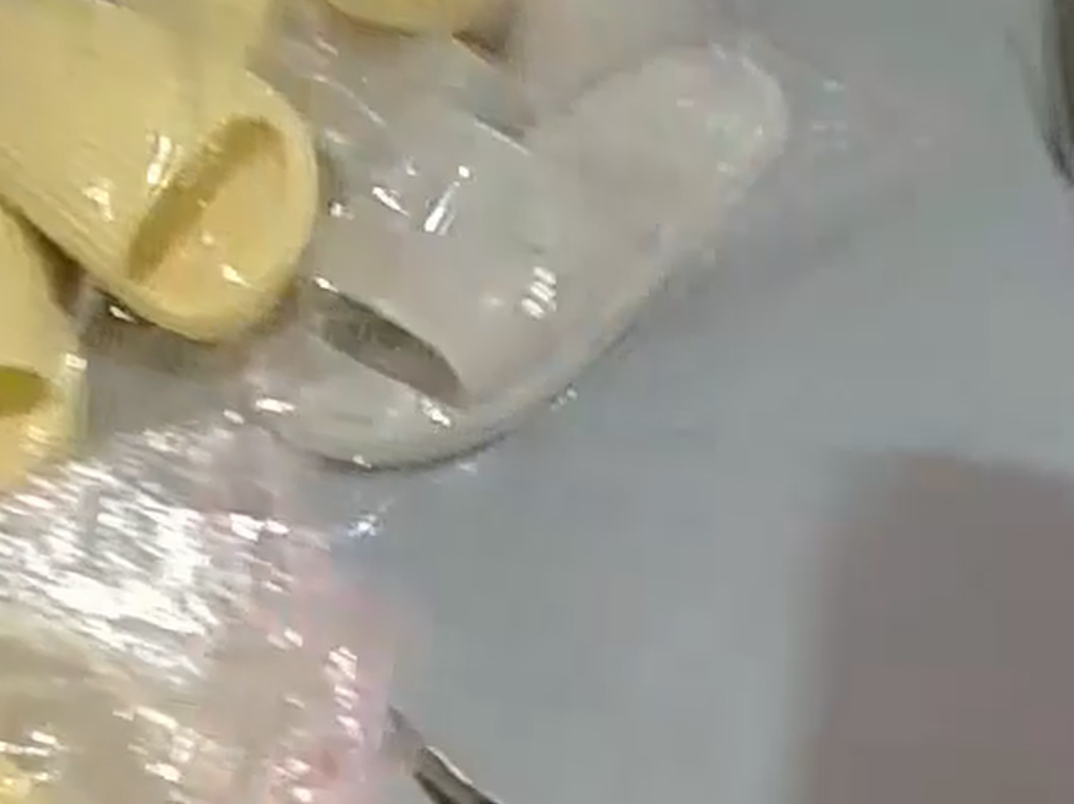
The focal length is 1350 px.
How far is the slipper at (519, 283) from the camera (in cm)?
54.8
